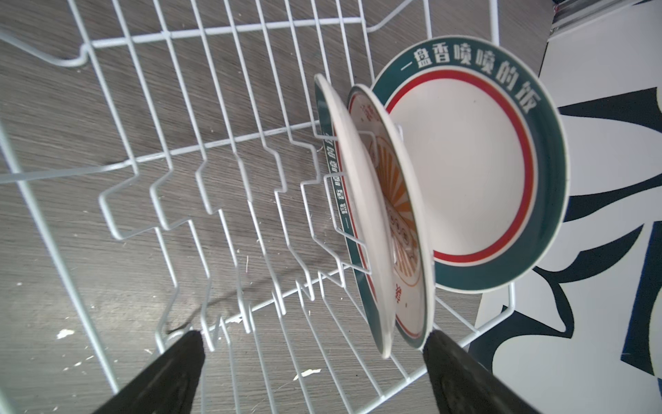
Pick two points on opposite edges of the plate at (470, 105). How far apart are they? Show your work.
Actual size ~ 13.6 cm
Edges: (443, 37), (522, 274)
Apparent size = sqrt((522 - 443)**2 + (274 - 37)**2) = 250 px
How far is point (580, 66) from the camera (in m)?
0.368
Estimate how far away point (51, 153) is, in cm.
18.2
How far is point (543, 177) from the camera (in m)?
0.121
